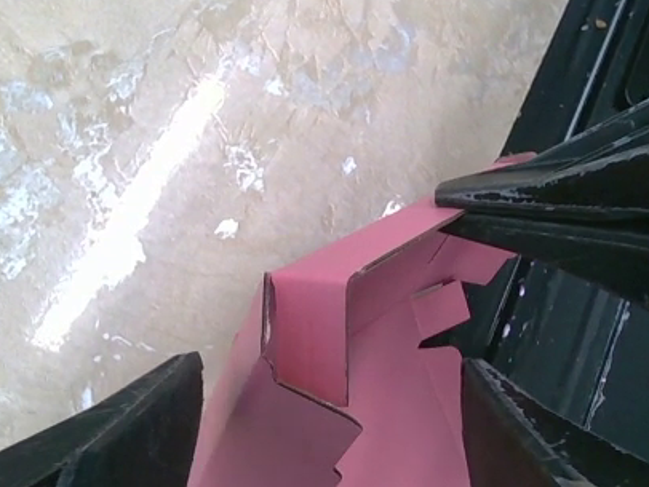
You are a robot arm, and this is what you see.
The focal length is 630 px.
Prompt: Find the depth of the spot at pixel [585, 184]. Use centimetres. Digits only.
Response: 13.9

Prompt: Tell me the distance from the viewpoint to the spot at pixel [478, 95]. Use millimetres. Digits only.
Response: 350

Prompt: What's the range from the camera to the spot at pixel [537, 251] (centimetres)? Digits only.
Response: 15.6

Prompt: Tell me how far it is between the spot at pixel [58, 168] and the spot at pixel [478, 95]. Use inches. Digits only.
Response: 8.7

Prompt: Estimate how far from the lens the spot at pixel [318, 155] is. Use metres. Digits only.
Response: 0.316

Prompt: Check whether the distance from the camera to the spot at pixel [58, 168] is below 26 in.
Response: Yes

